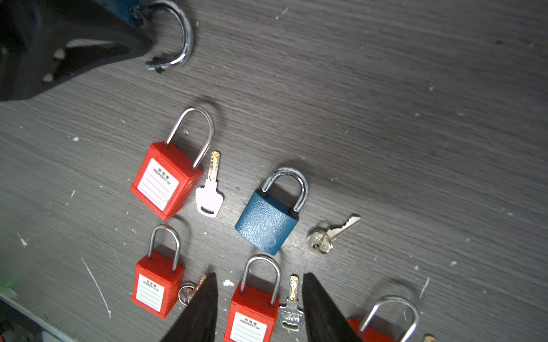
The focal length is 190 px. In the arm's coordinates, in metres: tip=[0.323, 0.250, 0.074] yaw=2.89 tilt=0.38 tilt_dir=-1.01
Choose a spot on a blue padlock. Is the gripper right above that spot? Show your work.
Blue padlock: at (267, 221)
Spot straight below the gripper: (279, 232)
Gap right in the image ≈ -0.008 m
Gap up in the image ≈ 0.007 m
Image right, in the arm's axes = (cos(yaw), sin(yaw)) = (cos(2.89), sin(2.89)) = (-0.969, 0.249)
Image up, in the arm's axes = (-sin(yaw), cos(yaw)) = (-0.249, -0.969)
Move = gap right × image right + gap up × image up = -0.008 × (-0.969, 0.249) + 0.007 × (-0.249, -0.969) = (0.006, -0.009) m
New position = tip + move = (0.323, 0.250) + (0.006, -0.009) = (0.329, 0.241) m
Distance to move = √(0.006² + (-0.009)²) = 0.011 m
Lined up (within 0.02 m)? 0.011 < 0.02, so yes
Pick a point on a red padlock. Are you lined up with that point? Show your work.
Red padlock: at (168, 176)
Spot straight below the gripper: (279, 232)
Gap right in the image ≈ -0.082 m
Gap up in the image ≈ 0.037 m
Image right, in the arm's axes = (cos(yaw), sin(yaw)) = (cos(2.89), sin(2.89)) = (-0.969, 0.249)
Image up, in the arm's axes = (-sin(yaw), cos(yaw)) = (-0.249, -0.969)
Move = gap right × image right + gap up × image up = -0.082 × (-0.969, 0.249) + 0.037 × (-0.249, -0.969) = (0.070, -0.056) m
New position = tip + move = (0.323, 0.250) + (0.070, -0.056) = (0.393, 0.194) m
Distance to move = √(0.070² + (-0.056)²) = 0.090 m
Lined up (within 0.02 m)? 0.090 ≥ 0.02, so no
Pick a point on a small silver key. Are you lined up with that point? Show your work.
Small silver key: at (290, 315)
Spot straight below the gripper: (279, 232)
Gap right in the image ≈ 0.009 m
Gap up in the image ≈ -0.080 m
Image right, in the arm's axes = (cos(yaw), sin(yaw)) = (cos(2.89), sin(2.89)) = (-0.969, 0.249)
Image up, in the arm's axes = (-sin(yaw), cos(yaw)) = (-0.249, -0.969)
Move = gap right × image right + gap up × image up = 0.009 × (-0.969, 0.249) + (-0.080) × (-0.249, -0.969) = (0.011, 0.080) m
New position = tip + move = (0.323, 0.250) + (0.011, 0.080) = (0.334, 0.330) m
Distance to move = √(0.011² + 0.080²) = 0.081 m
Lined up (within 0.02 m)? 0.081 ≥ 0.02, so no
